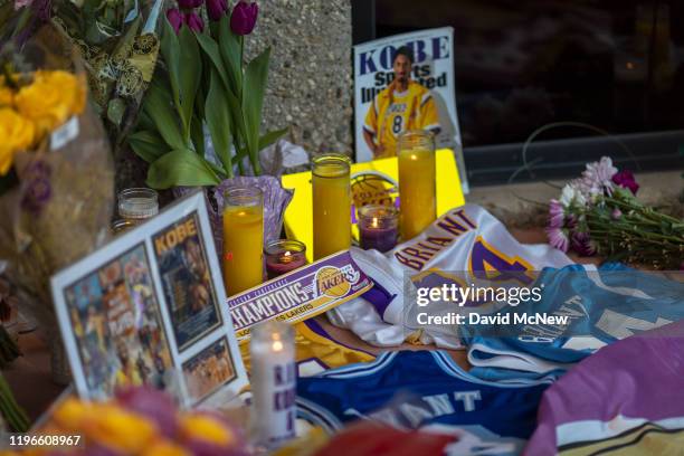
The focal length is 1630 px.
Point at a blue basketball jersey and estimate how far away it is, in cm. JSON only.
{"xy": [423, 398], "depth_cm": 227.4}
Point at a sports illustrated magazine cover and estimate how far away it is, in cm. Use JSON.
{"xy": [406, 93], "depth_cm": 304.7}
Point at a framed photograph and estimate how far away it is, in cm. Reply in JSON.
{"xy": [152, 311], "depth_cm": 213.1}
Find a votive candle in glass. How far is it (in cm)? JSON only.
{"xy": [273, 383], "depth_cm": 204.2}
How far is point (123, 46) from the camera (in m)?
2.550
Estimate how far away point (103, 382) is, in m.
2.055
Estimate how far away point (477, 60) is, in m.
3.228
